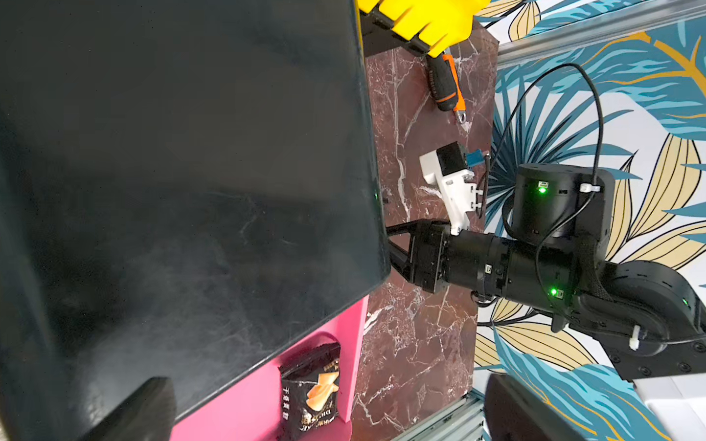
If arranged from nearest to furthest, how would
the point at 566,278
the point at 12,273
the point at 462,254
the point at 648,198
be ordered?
1. the point at 12,273
2. the point at 566,278
3. the point at 462,254
4. the point at 648,198

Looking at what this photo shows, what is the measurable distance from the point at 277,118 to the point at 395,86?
0.386 m

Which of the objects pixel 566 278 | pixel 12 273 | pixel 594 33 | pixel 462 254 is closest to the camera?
pixel 12 273

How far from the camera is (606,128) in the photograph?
2.105 feet

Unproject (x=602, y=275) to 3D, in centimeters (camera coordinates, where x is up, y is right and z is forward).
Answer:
(-4.2, 20.5, 29.1)

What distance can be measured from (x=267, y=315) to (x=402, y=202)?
40.0cm

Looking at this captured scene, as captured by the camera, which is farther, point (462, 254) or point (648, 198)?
point (648, 198)

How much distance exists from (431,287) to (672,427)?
19.1cm

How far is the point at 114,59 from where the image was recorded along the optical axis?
0.100 meters

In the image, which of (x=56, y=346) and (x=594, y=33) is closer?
(x=56, y=346)

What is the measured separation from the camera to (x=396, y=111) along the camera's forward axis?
1.627 ft

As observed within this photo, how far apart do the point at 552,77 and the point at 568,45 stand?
0.059m

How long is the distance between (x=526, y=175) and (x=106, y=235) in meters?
0.307

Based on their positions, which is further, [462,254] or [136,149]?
[462,254]

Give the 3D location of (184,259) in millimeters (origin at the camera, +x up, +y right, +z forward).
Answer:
(-14, -64, 121)

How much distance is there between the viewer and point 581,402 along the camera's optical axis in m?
0.656

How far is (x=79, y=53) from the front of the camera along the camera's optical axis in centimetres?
9.4

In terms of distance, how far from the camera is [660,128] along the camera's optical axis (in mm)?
591

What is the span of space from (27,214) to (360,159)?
5.50 inches

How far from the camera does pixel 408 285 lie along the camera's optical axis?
0.553 metres

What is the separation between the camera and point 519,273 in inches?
12.59

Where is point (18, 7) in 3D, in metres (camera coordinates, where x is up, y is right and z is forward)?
(0.057, -0.095, 0.083)

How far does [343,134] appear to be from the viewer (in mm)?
173
